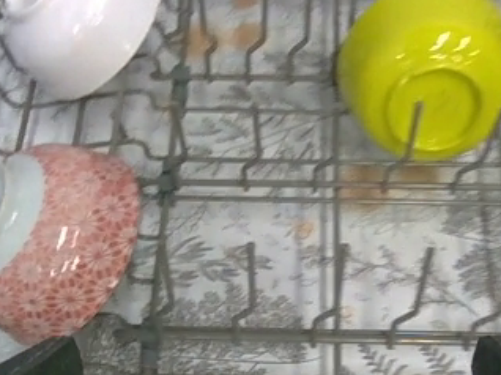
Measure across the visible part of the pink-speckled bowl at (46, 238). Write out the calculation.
Physical span ≈ 9.9 cm
Edges: (24, 150), (73, 333)
Span in pixels = √((73 − 24)² + (333 − 150)²) = 189 px
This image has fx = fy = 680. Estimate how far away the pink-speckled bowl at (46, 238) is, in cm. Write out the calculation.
Distance from the camera = focal length × physical span / span in pixels = 680 × 9.9 / 189 = 35.6 cm
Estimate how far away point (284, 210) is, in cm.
46.9
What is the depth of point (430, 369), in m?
0.421
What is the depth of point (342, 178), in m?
0.479
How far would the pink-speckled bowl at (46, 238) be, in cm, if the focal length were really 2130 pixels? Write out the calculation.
Distance from the camera = focal length × physical span / span in pixels = 2130 × 9.9 / 189 = 111.6 cm
